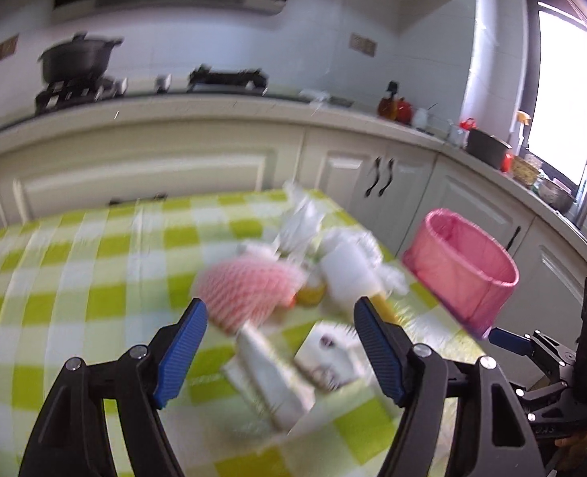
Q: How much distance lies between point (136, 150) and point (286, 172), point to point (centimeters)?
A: Just about 34.0cm.
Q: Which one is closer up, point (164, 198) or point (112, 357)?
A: Looks like point (112, 357).
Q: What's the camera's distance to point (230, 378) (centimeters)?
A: 20.5cm.
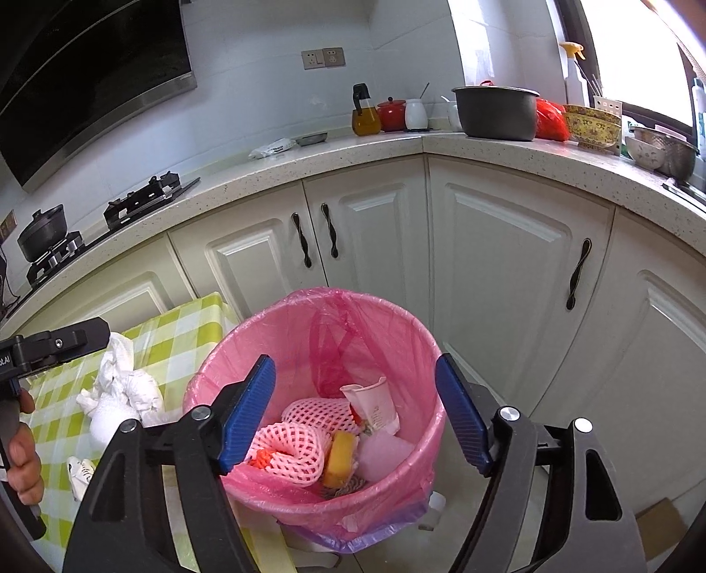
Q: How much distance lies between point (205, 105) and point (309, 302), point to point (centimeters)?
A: Just about 96.2cm.
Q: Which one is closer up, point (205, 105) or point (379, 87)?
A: Looks like point (205, 105).
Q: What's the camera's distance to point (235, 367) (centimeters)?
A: 28.1cm.
